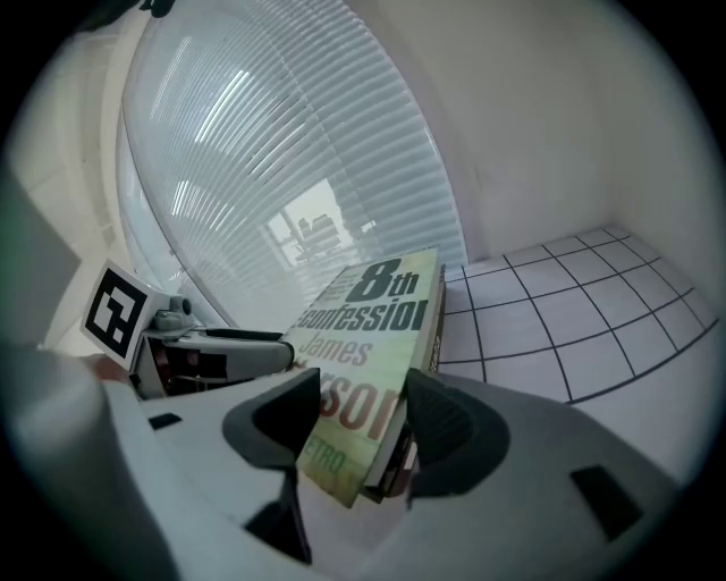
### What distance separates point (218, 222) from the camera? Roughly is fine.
approximately 16 inches

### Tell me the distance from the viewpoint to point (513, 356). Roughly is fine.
approximately 5 inches

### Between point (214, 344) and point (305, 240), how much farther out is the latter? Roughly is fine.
approximately 10 inches

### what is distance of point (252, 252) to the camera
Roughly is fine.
approximately 17 inches

